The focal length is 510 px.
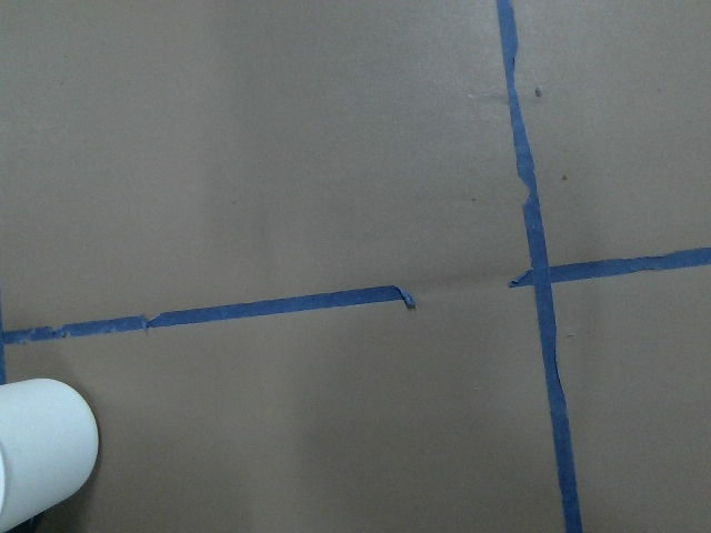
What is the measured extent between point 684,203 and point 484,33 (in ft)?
0.525

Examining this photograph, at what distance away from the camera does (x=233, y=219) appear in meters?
0.355

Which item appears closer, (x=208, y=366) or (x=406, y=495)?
(x=406, y=495)

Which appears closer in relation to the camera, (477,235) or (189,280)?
(477,235)

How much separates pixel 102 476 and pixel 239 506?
0.344 feet

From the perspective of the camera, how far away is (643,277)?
304 millimetres

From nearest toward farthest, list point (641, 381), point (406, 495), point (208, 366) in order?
point (641, 381)
point (406, 495)
point (208, 366)

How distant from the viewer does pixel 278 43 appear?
0.355 m

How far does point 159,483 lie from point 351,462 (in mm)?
138

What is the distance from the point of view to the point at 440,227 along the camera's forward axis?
328 millimetres

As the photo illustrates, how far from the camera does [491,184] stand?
323 mm

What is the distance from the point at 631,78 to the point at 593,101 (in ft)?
0.083

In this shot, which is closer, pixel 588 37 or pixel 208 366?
pixel 588 37

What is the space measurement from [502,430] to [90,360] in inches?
11.40

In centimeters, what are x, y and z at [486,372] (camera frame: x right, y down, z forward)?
(8.0, 6.7, 31.8)

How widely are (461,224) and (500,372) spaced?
95 mm

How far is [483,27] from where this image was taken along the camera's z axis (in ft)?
1.078

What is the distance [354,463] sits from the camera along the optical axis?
33.1cm

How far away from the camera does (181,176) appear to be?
14.36 inches

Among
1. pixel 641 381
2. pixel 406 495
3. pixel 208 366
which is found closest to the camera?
pixel 641 381

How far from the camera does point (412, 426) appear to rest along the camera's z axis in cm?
32.5

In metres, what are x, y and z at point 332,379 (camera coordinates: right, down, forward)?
(-0.016, 0.075, 0.336)

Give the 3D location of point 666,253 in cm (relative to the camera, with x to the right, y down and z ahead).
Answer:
(18.2, -0.7, 30.2)
